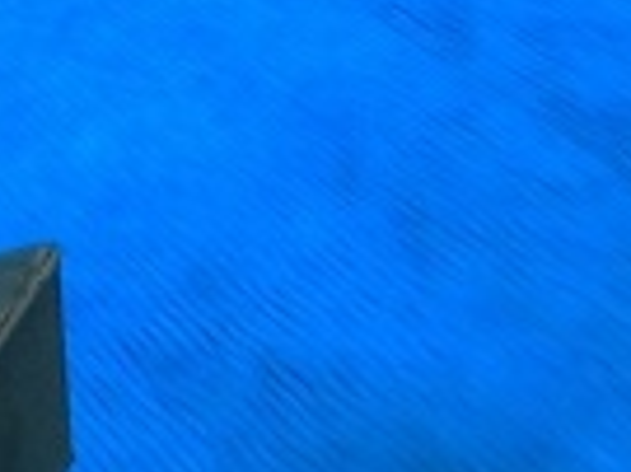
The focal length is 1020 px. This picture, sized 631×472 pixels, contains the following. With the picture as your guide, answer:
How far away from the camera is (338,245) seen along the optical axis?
0.151 metres

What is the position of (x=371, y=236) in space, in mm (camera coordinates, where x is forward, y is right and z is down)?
(151, 8, 0)

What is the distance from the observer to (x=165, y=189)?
0.514 feet

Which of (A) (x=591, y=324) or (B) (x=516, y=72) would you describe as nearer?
(A) (x=591, y=324)

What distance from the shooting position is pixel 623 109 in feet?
0.537

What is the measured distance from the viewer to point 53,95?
0.167 meters

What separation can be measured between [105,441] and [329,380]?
3.1cm

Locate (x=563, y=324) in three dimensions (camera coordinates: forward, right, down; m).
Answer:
(0.144, 0.035, 0.013)

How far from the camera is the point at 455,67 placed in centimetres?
16.9

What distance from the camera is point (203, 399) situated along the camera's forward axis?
13.9 centimetres

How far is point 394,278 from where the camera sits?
14.8 cm

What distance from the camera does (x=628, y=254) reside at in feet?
0.491

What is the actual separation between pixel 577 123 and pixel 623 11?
0.088 feet

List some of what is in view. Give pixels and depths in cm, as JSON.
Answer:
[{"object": "cloth", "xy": [357, 39], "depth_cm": 17.2}]

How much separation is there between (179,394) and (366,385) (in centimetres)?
2.6

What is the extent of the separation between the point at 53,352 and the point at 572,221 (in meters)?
0.089

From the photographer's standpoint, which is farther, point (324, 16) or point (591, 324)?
point (324, 16)
